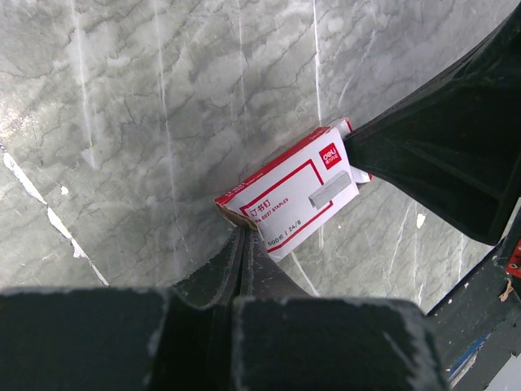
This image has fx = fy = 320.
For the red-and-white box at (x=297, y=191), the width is 40 mm.
